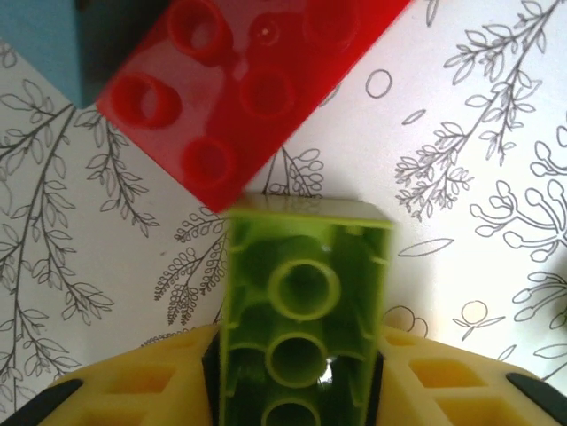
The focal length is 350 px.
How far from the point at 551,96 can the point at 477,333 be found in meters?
0.061

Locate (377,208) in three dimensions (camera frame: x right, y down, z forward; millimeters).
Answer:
(23, -1, 85)

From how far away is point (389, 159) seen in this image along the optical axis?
83mm

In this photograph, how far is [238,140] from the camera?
0.211ft

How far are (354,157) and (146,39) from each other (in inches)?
1.97

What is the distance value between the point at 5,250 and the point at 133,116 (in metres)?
0.062

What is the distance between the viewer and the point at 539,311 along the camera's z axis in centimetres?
9.0

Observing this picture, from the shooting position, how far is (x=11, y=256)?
0.302 feet

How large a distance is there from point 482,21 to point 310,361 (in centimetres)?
8.4

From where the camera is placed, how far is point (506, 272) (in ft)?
0.289

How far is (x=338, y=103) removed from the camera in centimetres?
8.0

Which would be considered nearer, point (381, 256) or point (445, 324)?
point (381, 256)

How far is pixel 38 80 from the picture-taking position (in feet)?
0.268

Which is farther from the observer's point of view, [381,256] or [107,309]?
[107,309]

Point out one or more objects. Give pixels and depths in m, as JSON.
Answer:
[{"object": "blue brick", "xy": [53, 44], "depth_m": 0.061}, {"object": "red brick", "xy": [238, 79], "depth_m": 0.062}, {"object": "lime green brick", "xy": [306, 283], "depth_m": 0.081}]

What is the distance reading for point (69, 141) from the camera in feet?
0.278

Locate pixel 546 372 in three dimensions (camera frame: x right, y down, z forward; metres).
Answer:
(0.071, 0.044, 0.094)
